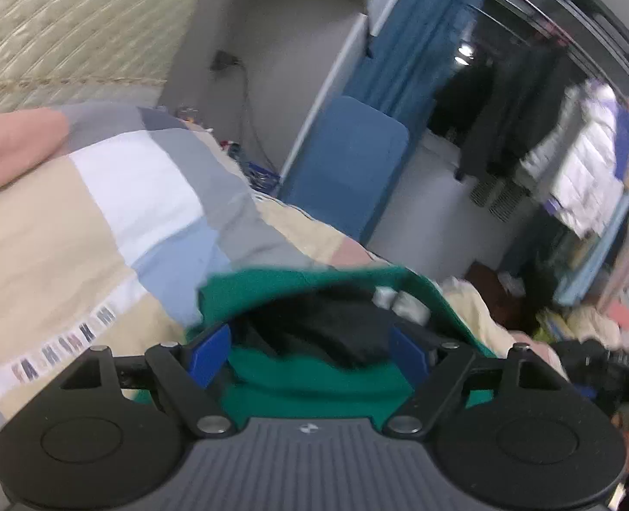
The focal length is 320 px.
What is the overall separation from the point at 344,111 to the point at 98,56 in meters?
1.105

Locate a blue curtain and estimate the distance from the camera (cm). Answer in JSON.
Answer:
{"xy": [410, 50], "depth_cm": 201.7}

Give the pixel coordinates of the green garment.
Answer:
(311,383)

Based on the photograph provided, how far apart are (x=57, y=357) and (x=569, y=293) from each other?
2.310 meters

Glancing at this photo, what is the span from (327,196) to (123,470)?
1465 mm

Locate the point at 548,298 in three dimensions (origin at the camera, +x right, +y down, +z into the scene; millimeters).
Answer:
(1678, 304, 1876)

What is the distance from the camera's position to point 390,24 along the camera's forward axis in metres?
1.917

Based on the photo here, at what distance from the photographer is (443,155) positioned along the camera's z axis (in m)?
2.348

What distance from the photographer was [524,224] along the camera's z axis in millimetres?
2431

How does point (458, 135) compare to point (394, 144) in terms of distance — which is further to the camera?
point (458, 135)

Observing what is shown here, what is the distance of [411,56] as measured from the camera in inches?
79.70

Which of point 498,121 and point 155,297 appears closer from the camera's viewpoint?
point 155,297

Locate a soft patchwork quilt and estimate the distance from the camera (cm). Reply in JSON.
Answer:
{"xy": [72, 258], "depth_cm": 27.9}

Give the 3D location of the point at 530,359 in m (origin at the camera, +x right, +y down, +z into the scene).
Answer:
(0.067, 0.032, 0.081)

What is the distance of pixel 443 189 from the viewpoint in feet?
8.126

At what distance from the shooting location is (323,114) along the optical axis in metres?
1.393

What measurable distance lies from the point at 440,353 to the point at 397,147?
148.2cm

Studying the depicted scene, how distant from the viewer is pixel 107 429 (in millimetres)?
54

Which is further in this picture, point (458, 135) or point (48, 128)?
point (458, 135)

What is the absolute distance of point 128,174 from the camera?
0.384m

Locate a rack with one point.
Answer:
(587, 62)
